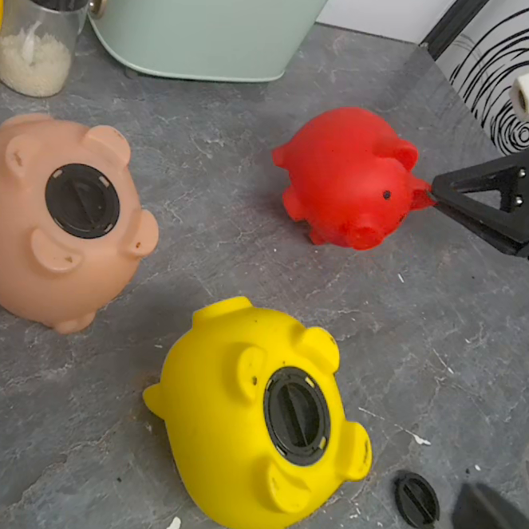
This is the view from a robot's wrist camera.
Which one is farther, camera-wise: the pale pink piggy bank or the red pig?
red pig
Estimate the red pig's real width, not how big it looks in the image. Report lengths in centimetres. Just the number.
11.2
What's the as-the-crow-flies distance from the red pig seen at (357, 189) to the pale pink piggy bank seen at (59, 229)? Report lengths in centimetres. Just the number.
25.1
